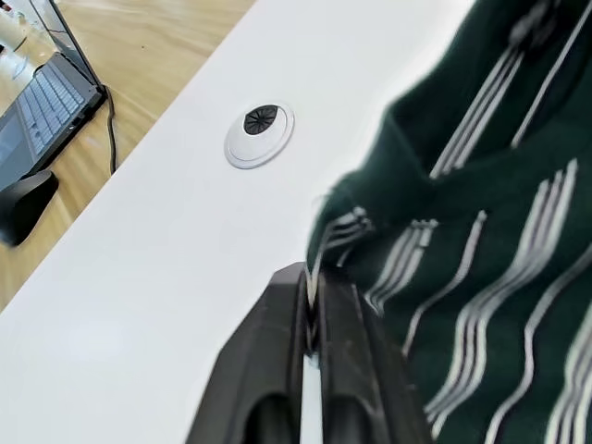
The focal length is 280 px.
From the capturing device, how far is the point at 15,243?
34.5 centimetres

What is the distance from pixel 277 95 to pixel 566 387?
24.5cm

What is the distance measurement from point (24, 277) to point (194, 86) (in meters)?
0.288

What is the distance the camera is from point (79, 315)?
232mm

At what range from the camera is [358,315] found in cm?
6.6

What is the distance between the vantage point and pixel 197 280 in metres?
0.193

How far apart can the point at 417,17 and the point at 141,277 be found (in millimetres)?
276

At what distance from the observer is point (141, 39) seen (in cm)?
41.1

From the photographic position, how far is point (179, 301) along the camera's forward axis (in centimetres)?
19.3

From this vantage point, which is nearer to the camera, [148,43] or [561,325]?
[561,325]

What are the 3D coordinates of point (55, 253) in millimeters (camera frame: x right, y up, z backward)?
(-251, -13, -284)

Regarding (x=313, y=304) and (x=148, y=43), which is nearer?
(x=313, y=304)

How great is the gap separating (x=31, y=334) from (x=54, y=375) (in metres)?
0.063

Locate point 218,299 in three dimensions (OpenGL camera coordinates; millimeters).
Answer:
(-54, -37, -180)

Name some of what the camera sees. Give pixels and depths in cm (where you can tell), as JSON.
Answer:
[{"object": "wooden floor", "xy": [157, 38], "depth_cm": 39.1}, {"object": "laptop", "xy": [42, 101]}]

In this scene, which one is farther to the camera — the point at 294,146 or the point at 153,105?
the point at 153,105

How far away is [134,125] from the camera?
0.334 meters

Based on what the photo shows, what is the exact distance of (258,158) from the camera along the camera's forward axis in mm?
211
